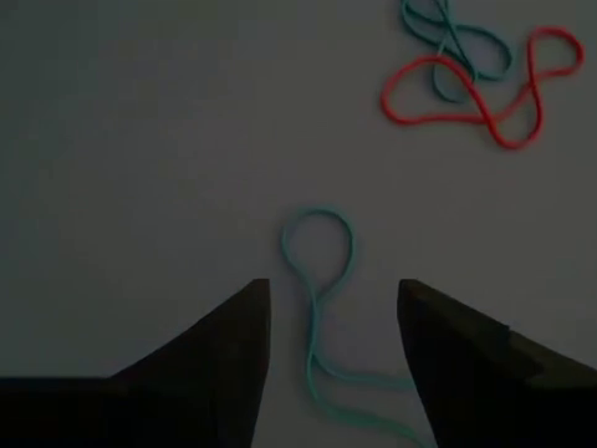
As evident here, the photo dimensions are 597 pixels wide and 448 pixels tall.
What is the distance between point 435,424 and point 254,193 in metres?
0.12

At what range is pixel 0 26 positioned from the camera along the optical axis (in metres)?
0.18

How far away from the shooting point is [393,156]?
201 mm

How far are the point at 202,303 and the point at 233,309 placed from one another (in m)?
0.10

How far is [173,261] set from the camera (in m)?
0.17

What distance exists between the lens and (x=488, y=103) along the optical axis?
0.708 feet

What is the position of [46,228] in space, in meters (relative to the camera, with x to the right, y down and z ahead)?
(-0.104, 0.002, 0.167)

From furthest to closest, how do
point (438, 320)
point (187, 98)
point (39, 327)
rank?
point (187, 98) → point (39, 327) → point (438, 320)

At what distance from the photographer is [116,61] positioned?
185 mm

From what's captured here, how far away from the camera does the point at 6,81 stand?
175 millimetres

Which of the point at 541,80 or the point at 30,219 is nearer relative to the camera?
the point at 30,219

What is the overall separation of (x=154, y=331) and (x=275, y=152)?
0.10 metres

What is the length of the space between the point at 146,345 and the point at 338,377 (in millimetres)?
82

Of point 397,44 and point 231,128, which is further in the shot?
point 397,44

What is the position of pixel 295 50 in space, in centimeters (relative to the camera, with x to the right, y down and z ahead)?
(-0.1, -8.6, 20.1)

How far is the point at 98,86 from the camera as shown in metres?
0.18

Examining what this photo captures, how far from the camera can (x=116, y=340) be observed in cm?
16.4

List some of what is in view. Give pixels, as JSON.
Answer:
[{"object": "teal band", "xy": [319, 310]}]
